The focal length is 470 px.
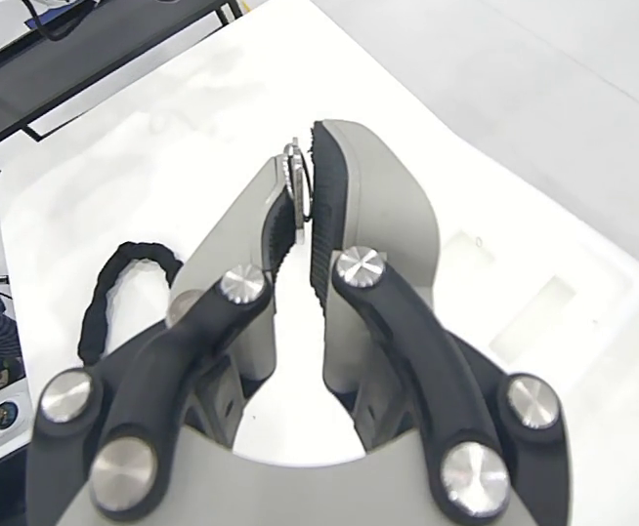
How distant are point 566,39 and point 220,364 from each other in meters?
1.49

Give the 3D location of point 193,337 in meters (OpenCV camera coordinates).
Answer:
(-0.021, 0.012, 0.082)

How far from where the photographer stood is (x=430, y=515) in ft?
0.20

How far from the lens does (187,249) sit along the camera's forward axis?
1.957ft

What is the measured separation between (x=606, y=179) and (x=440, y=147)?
2.565ft

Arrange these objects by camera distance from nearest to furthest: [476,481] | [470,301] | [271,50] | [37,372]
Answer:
[476,481], [470,301], [37,372], [271,50]

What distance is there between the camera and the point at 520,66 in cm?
122.1

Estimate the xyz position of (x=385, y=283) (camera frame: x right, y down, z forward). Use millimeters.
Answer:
(11, 3, 86)

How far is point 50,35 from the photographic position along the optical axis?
116.6 cm

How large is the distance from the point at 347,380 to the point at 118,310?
0.56 metres

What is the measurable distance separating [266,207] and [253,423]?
44.3cm

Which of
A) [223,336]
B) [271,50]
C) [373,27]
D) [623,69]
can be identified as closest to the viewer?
[223,336]

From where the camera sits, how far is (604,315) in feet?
1.41

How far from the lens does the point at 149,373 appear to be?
0.249 feet

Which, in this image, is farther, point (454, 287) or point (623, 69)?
point (623, 69)

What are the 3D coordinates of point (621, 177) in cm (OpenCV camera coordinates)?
(71.8, -19.6, 107.2)

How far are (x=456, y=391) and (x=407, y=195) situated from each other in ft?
0.14

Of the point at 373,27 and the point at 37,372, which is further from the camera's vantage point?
the point at 373,27

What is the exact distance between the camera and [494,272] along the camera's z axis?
18.48 inches

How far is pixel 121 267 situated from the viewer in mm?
593

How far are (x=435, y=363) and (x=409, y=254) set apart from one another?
29 mm

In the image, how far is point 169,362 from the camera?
78 mm

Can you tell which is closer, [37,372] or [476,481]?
[476,481]
